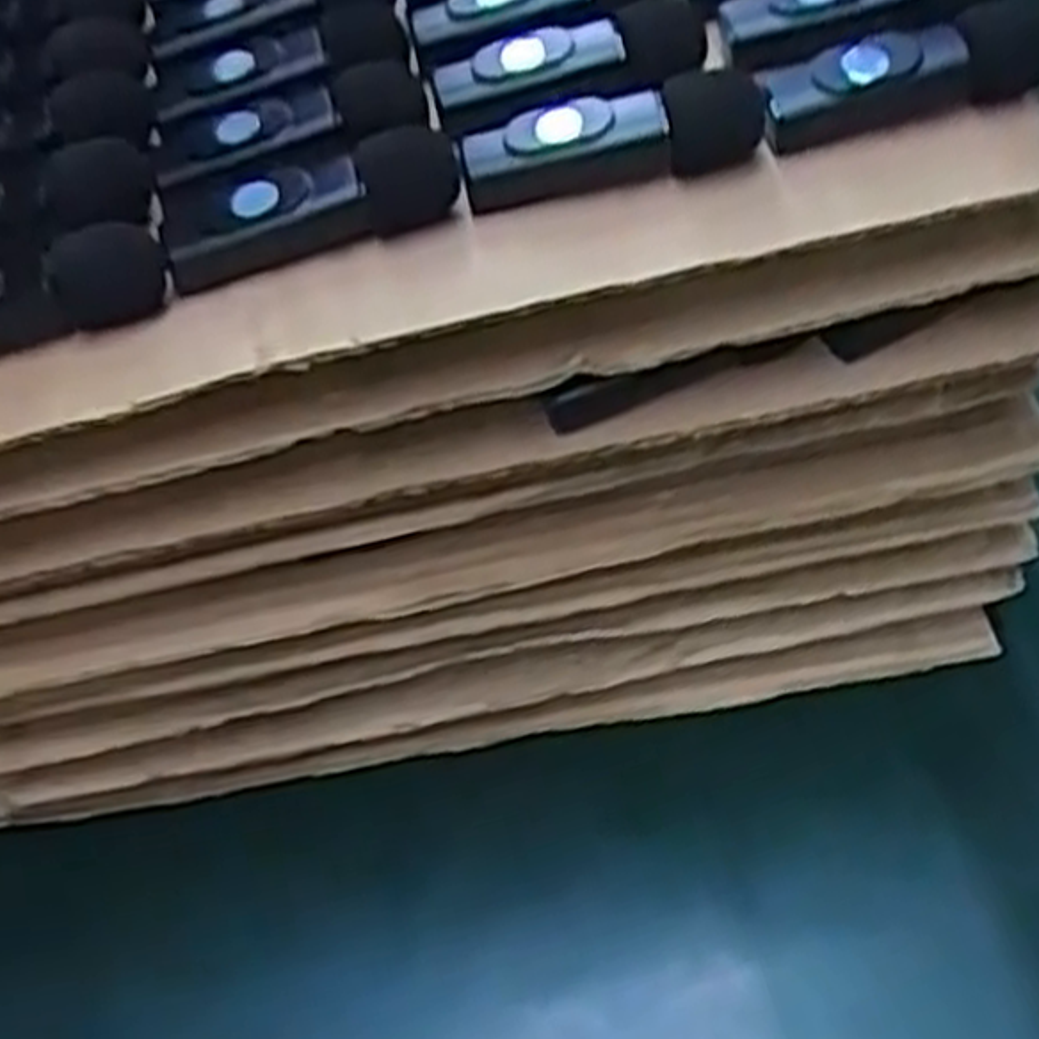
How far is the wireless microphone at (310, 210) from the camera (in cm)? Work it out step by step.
Edges: (164, 246), (458, 162)
True span parallel to the image plane ≈ 6.5 cm
Span in the image = √((458 - 164)² + (246 - 162)²) = 306 px
Focal length ≈ 1350 px
Distance from the camera = focal length × true span / span in the image = 1350 × 6.5 / 306 = 28.7 cm
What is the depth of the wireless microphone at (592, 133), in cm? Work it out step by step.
Edges: (462, 171), (764, 106)
True span parallel to the image plane ≈ 6.6 cm
Span in the image = √((764 - 462)² + (171 - 106)²) = 309 px
Distance from the camera = focal length × true span / span in the image = 1350 × 6.6 / 309 = 28.8 cm
